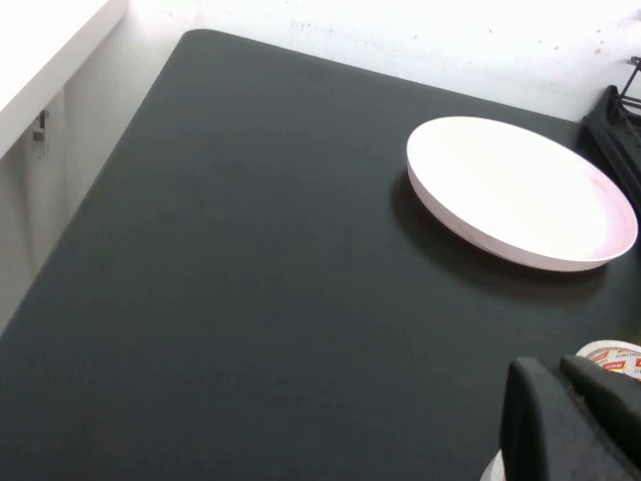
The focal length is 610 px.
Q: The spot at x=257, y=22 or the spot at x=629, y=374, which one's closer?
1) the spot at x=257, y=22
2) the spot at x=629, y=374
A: 2) the spot at x=629, y=374
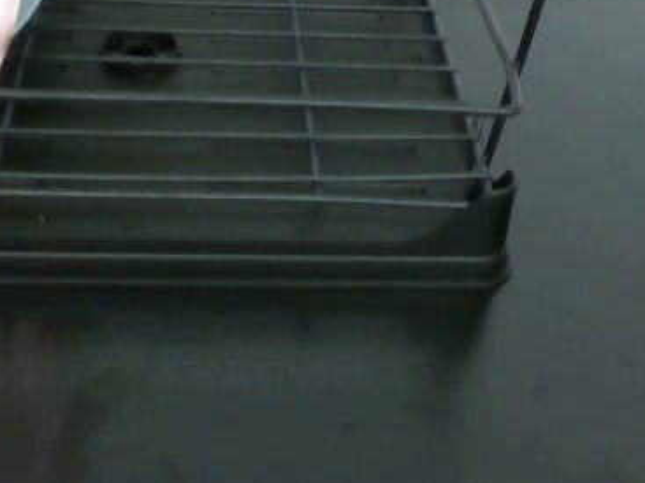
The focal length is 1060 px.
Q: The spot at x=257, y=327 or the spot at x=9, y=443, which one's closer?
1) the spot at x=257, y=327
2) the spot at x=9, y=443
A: 2) the spot at x=9, y=443
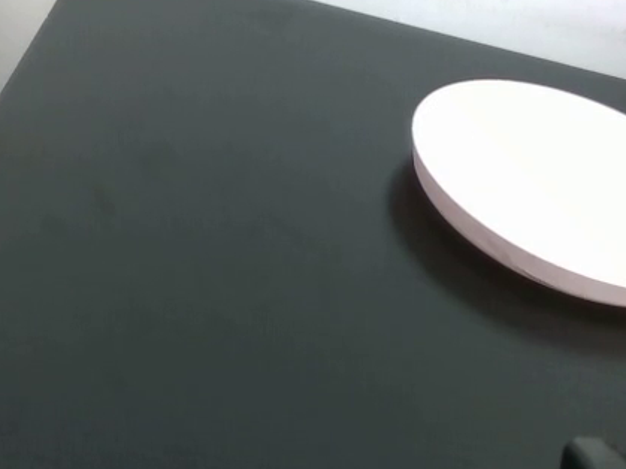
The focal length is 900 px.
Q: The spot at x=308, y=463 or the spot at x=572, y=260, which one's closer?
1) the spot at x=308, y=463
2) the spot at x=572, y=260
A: 1) the spot at x=308, y=463
